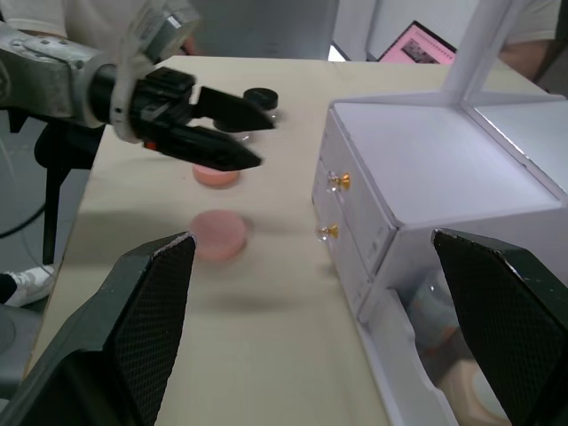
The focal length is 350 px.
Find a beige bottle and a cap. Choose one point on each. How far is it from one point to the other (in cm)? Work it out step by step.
Beige bottle: pixel (462, 392), depth: about 19.5 cm
Cap: pixel (264, 98), depth: about 49.2 cm
Offset across the image: about 29.2 cm
Depth offset = 49.2 - 19.5 = 29.7 cm
Distance = sqrt(offset across the image^2 + depth offset^2) = sqrt(29.2^2 + 29.7^2) = 41.7 cm
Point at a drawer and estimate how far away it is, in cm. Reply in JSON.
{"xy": [369, 225], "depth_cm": 24.8}
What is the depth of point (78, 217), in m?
0.373
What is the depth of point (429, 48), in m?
1.078
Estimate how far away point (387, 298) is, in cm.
24.5
